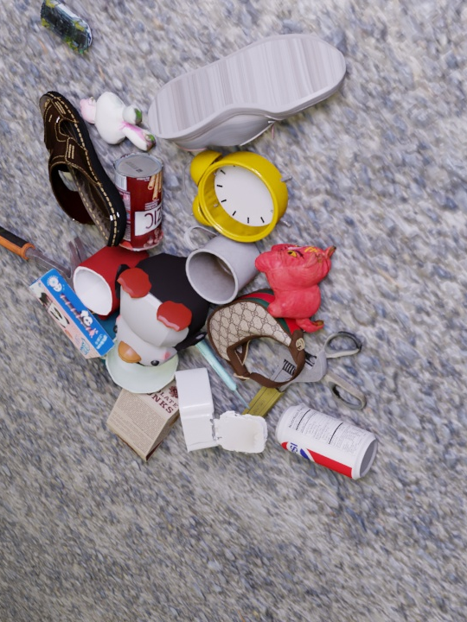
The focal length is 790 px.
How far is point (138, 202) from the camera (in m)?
1.089
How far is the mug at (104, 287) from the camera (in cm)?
123.8
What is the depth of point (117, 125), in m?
1.075
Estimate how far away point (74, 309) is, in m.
1.236
